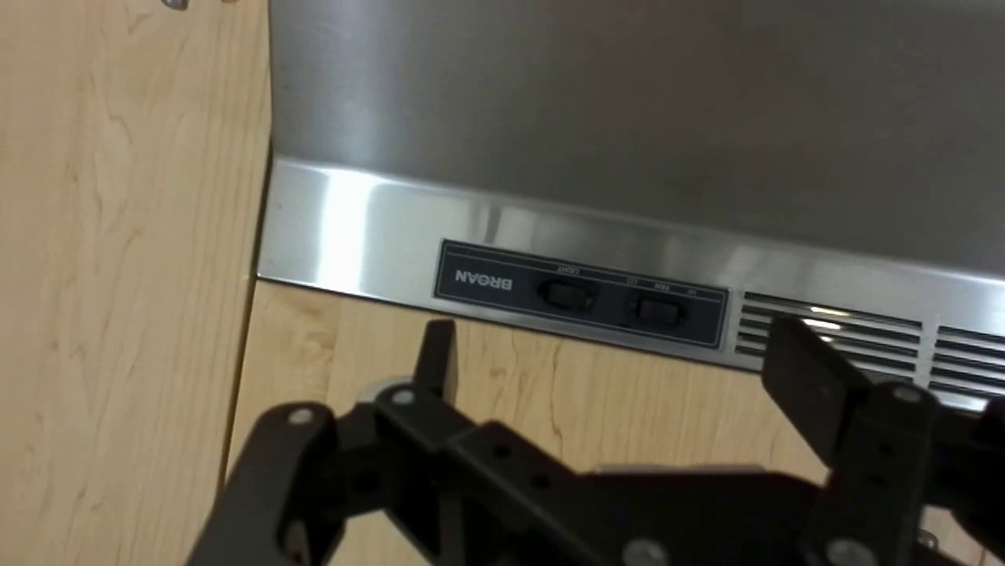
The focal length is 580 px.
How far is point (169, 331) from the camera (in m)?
0.312
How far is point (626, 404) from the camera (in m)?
0.289
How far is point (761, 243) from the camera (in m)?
0.278
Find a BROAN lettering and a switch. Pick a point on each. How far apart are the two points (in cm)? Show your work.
BROAN lettering: pixel (469, 277), depth ~ 29.3 cm
Switch: pixel (654, 311), depth ~ 28.0 cm
Gap across the image ~ 9.2 cm
Depth gap = 29.3 - 28.0 = 1.3 cm
Total distance = sqrt(gap across the image**2 + depth gap**2) = sqrt(9.2**2 + 1.3**2) = 9.3 cm
